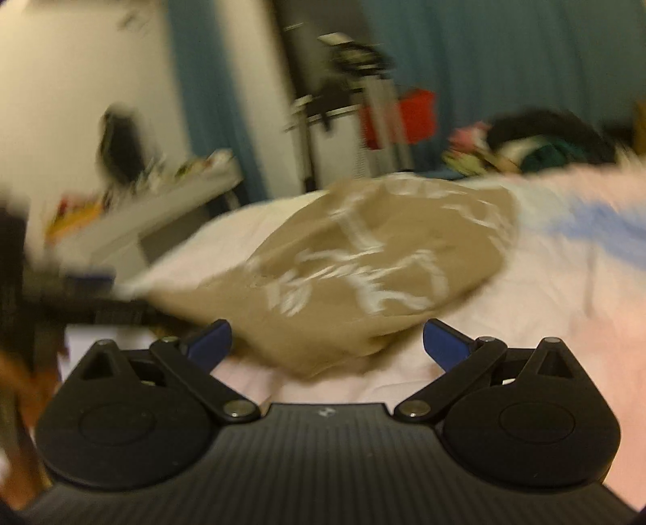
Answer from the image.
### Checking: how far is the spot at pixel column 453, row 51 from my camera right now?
111 cm

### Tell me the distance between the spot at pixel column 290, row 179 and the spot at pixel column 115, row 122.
126 cm

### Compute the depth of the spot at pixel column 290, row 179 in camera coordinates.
202 cm

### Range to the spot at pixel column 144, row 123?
167 cm

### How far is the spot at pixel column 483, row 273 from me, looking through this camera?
23 cm

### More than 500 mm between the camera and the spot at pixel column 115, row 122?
Yep

